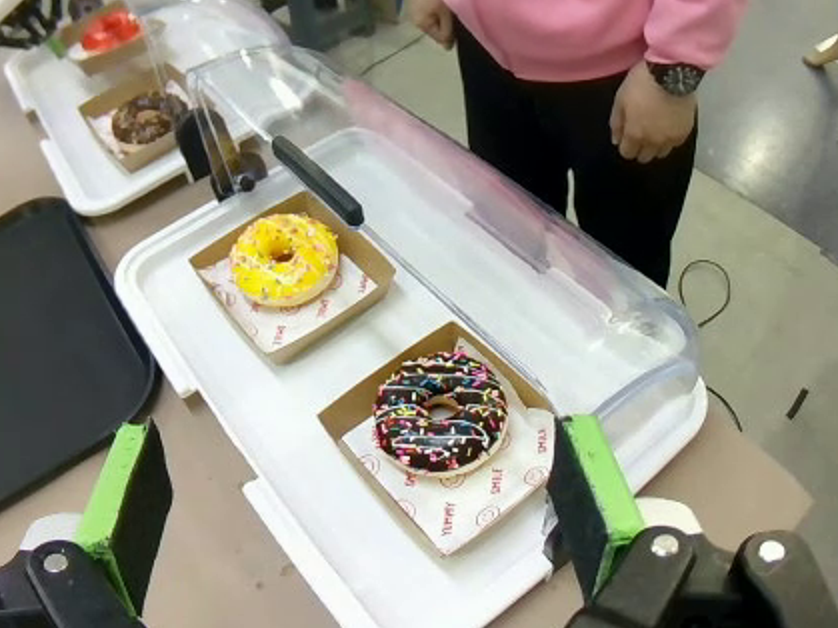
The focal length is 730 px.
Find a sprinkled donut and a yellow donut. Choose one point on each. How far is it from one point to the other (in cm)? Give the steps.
Sprinkled donut: pixel (425, 443), depth ≈ 48.4 cm
Yellow donut: pixel (287, 253), depth ≈ 63.2 cm
Gap across the image ≈ 16.8 cm
Depth gap = 63.2 − 48.4 = 14.8 cm
Straight-line distance = √(gap across the image² + depth gap²) = √(16.8² + 14.8²) = 22.4 cm
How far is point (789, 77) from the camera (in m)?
2.010
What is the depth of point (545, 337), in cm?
53.6
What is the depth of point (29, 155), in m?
0.890
